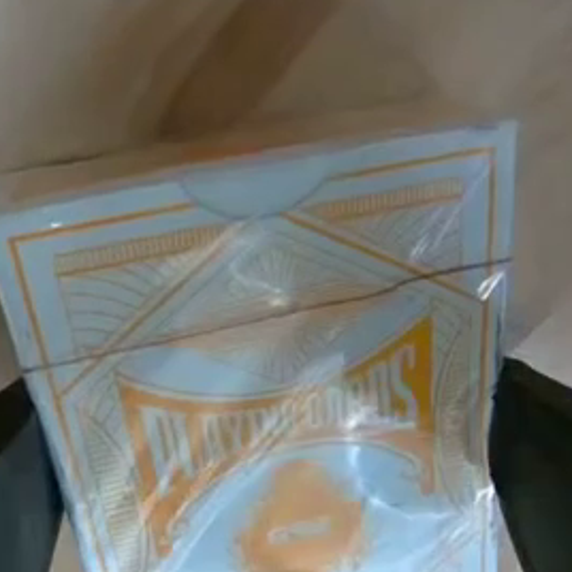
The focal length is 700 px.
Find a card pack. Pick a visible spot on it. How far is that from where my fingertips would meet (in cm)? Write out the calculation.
Where the fingertips would meet: at (284, 399), depth ≈ 10.9 cm
Card pack: at (257, 385), depth ≈ 7.8 cm
Forward = object depth - fingertip depth = 7.8 - 10.9 = -3.1 cm
Right of the fingertips ≈ -0.6 cm
Down from the fingertips ≈ -0.7 cm
Total distance = √(forward² + right² + down²) = √((-3.1)² + (-0.6)² + (-0.7)²) = 3.2 cm
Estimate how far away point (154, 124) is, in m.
0.07
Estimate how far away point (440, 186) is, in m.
0.07
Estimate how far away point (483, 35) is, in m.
0.07
